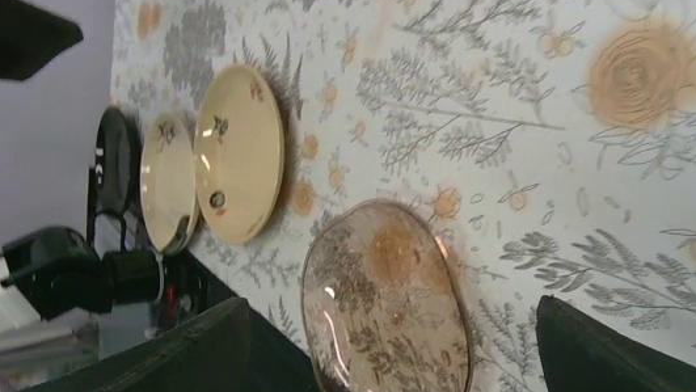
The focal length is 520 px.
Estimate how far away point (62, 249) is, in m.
0.497
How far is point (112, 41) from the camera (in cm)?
73.6
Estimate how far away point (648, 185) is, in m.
0.216
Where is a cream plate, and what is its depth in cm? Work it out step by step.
Position in the image: (237, 147)
Edges: (239, 64), (239, 243)
Apparent span = 243 - 64 = 179 px
Actual span: about 14.9 cm
Distance = focal length * actual span / apparent span = 520 * 14.9 / 179 = 43.3 cm
